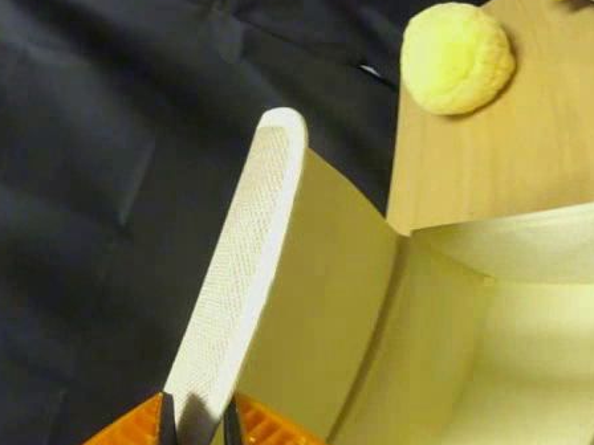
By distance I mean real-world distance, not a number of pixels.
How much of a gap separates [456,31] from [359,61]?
53.9cm

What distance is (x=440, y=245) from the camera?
1.052 feet

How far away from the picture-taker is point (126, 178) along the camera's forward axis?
0.77 meters

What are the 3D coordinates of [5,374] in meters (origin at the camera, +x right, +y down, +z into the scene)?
(-0.485, 0.312, 0.587)

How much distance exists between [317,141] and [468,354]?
0.75 m

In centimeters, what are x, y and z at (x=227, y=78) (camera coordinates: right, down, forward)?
(-14.3, -37.0, 92.0)

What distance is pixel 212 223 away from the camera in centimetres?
84.6

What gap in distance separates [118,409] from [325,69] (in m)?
0.94

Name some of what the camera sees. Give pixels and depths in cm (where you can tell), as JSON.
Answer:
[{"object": "open storage box", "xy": [521, 360], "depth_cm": 34.5}, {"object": "storage box lid", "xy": [245, 254]}]

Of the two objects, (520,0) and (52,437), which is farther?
(52,437)

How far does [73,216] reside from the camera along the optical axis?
2.325 feet

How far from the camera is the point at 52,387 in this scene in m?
0.62

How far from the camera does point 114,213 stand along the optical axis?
748 mm

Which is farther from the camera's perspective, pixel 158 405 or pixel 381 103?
pixel 381 103

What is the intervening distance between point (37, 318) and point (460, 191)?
70.5 centimetres

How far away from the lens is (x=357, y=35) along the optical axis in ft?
3.02

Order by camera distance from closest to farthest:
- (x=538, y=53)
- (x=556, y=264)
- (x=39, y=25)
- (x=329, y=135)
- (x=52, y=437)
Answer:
(x=556, y=264) → (x=538, y=53) → (x=52, y=437) → (x=39, y=25) → (x=329, y=135)

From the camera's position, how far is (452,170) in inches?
22.43
